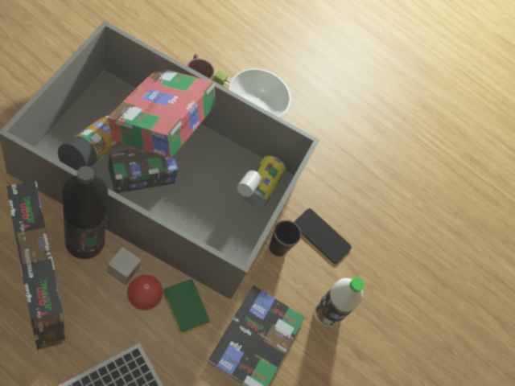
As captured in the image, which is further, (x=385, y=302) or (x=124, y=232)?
(x=385, y=302)

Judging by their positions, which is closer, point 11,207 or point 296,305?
point 11,207

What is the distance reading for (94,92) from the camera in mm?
1663

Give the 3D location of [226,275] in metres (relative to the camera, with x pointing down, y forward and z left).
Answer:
(0.178, 1.391, 0.067)

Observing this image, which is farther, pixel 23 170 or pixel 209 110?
pixel 209 110

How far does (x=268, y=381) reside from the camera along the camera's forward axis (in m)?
1.391

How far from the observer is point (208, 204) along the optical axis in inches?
62.32

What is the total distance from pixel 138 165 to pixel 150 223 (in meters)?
0.200

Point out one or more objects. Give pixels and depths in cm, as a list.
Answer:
- box [162,112]: 144.5 cm
- bottle [84,214]: 125.4 cm

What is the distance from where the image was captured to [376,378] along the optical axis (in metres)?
1.473

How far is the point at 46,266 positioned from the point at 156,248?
29.3 centimetres

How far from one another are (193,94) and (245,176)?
0.748ft

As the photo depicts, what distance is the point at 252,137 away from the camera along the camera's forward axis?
164.2 centimetres

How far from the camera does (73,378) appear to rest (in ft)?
4.290

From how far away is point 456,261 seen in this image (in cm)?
167.7

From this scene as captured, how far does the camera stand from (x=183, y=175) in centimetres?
160.6

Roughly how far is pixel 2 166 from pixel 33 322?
0.486m

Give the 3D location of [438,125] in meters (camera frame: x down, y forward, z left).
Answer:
(-0.200, 1.893, -0.533)
